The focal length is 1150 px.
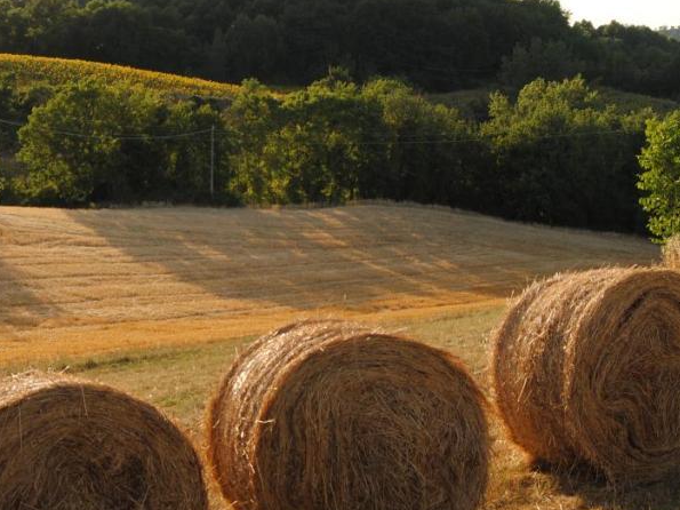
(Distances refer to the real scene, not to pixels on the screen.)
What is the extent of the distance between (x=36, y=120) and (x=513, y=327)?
151 ft

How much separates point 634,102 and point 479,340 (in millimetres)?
66215

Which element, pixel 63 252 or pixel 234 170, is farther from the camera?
pixel 234 170

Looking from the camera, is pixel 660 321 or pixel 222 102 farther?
pixel 222 102

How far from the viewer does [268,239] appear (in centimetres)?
4793

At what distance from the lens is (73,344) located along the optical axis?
2598 centimetres

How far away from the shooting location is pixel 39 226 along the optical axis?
4381 centimetres

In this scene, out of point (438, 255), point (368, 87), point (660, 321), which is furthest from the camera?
point (368, 87)

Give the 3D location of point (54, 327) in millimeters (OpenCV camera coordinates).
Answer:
(-7778, 1972, 31128)

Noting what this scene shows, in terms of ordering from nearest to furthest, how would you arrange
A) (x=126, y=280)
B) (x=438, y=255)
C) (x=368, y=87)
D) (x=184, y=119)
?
(x=126, y=280), (x=438, y=255), (x=184, y=119), (x=368, y=87)

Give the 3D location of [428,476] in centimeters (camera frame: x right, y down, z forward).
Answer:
(68, 171, 904)

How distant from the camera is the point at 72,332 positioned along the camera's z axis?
29.9 metres

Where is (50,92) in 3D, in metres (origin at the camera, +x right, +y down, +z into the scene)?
(-16.22, -9.13, 63.59)

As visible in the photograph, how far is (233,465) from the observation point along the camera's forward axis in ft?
29.2

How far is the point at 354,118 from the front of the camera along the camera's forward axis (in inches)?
2387

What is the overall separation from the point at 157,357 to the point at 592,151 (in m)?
47.0

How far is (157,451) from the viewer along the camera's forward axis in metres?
7.80

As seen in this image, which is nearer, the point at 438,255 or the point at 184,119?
the point at 438,255

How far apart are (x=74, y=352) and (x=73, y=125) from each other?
33.3m

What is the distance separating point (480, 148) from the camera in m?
64.7

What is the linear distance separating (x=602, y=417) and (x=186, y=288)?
28.4 meters

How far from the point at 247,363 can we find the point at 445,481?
5.93 ft

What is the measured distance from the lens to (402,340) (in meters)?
9.20
